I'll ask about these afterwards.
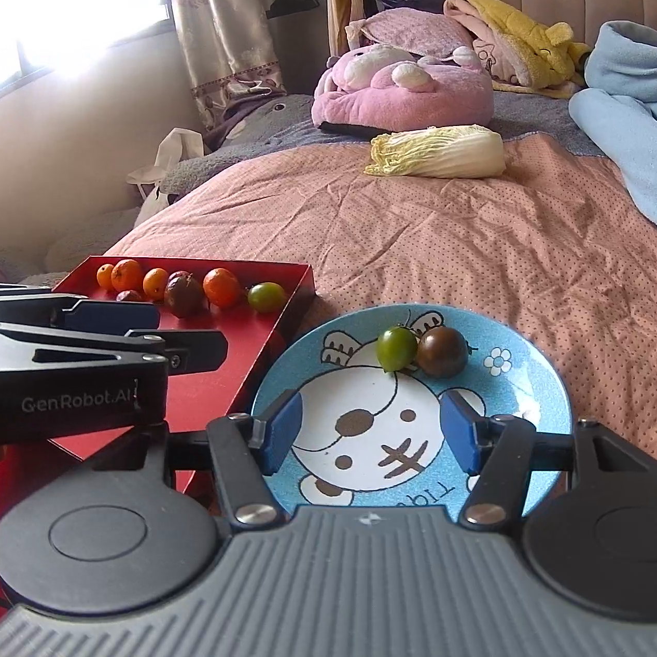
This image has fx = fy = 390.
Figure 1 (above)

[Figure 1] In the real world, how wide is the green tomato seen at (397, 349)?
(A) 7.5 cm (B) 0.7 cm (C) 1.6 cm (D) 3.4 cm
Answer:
D
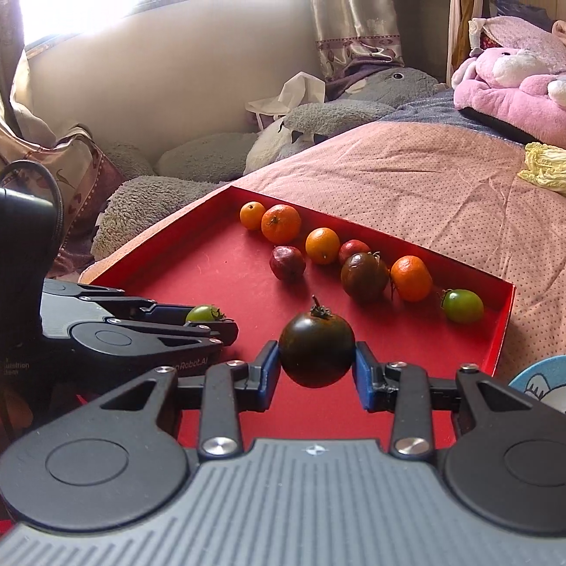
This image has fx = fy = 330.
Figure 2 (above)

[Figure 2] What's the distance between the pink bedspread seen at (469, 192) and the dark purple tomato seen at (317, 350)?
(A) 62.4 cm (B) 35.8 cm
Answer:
B
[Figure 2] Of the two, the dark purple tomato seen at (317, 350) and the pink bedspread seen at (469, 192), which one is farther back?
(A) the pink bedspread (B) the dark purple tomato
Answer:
A
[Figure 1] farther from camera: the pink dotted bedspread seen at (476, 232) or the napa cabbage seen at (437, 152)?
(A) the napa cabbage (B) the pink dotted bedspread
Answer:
A
